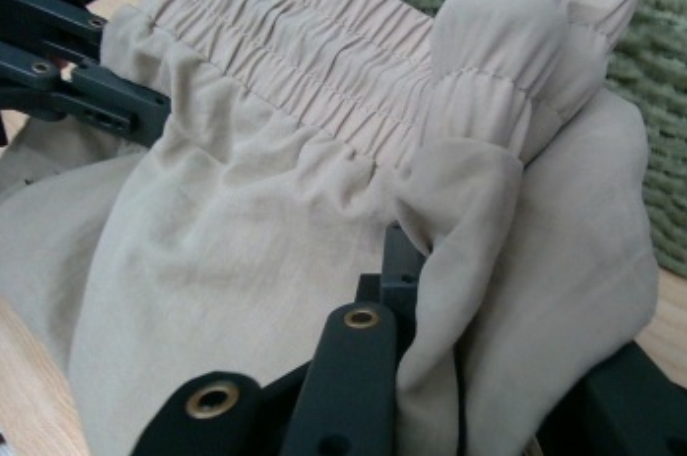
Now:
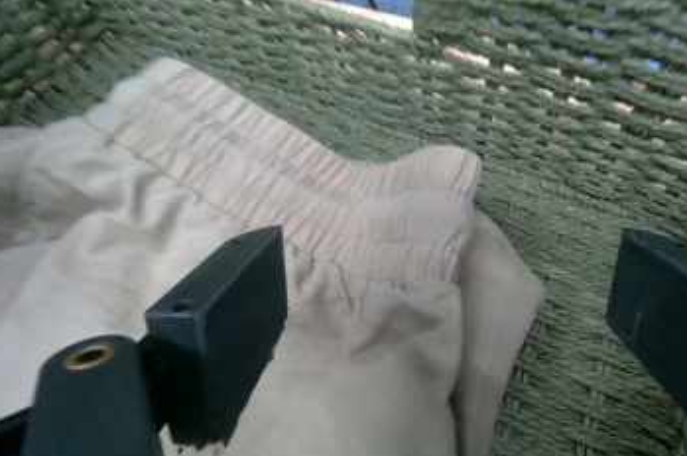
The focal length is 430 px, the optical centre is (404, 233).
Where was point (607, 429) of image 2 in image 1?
out of view
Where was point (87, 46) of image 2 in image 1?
out of view
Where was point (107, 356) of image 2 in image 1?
on the gripper
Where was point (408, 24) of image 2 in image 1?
out of view
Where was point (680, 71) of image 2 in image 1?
out of view
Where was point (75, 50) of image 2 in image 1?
out of view
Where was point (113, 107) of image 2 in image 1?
out of view
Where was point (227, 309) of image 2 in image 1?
on the gripper
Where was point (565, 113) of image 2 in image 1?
out of view
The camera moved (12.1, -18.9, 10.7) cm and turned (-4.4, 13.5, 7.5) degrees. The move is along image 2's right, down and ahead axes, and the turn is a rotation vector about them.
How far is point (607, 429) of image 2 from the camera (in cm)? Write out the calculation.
Same point in image 1: out of view, so can't triangulate
Estimated depth ≈ 15.7 cm
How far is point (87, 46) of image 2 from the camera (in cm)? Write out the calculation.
Same point in image 1: out of view, so can't triangulate
Estimated depth ≈ 26.9 cm
